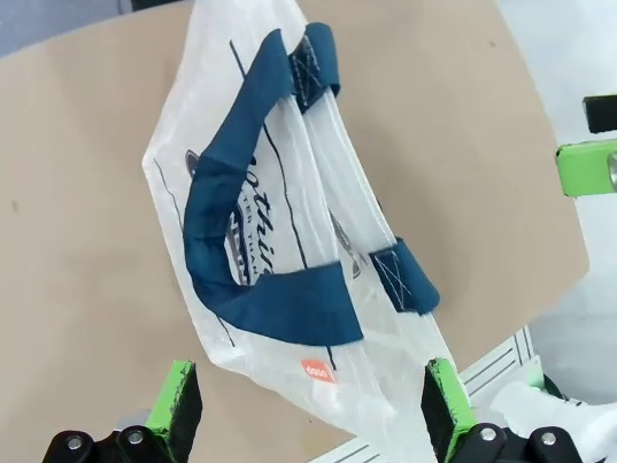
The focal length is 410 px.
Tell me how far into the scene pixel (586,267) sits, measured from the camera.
659 millimeters
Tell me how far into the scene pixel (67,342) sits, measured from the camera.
391 millimeters
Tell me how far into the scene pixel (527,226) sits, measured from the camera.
609 millimeters
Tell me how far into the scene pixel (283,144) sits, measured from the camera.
230 millimeters
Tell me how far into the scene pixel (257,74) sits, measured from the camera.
218 millimeters
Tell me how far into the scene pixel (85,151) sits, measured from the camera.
419 millimeters
